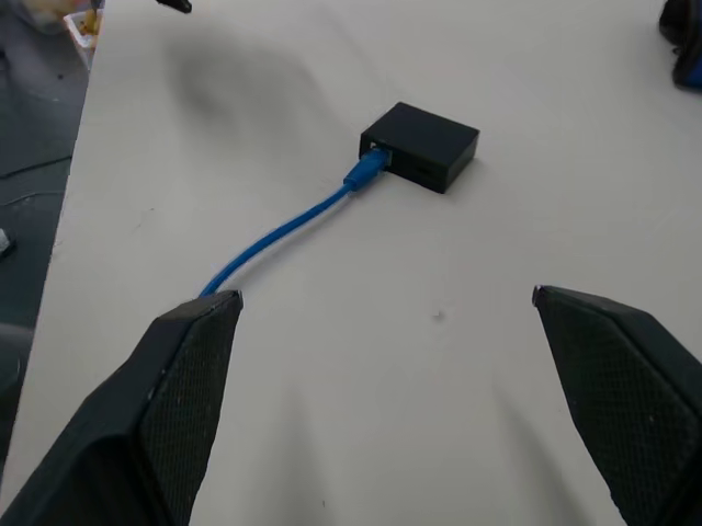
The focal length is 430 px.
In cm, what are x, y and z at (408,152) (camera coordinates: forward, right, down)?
(23.7, 3.5, -6.0)

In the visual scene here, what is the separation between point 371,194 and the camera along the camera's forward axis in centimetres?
24.2

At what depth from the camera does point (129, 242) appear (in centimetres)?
21.6

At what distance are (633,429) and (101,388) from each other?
0.269 ft

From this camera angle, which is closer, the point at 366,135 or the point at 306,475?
the point at 306,475

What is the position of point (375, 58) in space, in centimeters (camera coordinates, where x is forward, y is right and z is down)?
(34.2, 2.4, -16.2)

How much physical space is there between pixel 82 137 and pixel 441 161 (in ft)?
0.732

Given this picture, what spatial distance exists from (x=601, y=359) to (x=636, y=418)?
1.2cm

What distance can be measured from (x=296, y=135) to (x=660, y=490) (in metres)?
0.254

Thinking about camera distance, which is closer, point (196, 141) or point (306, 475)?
point (306, 475)

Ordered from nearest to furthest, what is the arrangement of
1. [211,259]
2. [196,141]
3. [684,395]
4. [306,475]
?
[684,395], [306,475], [211,259], [196,141]

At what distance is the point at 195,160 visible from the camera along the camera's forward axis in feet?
0.848

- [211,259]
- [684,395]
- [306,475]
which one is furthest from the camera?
[211,259]

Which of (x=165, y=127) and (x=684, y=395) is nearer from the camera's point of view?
(x=684, y=395)

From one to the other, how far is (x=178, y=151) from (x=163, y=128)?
0.029 m

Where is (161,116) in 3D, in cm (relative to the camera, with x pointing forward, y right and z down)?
(28.7, -12.2, -9.7)

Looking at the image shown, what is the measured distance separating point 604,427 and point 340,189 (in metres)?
0.176

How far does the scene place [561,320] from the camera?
0.301 ft

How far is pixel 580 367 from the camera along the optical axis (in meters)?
0.084

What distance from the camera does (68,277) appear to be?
8.00 inches

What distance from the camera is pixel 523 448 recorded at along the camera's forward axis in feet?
0.471

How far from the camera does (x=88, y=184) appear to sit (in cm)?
24.5

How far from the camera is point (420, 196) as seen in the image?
9.56 inches
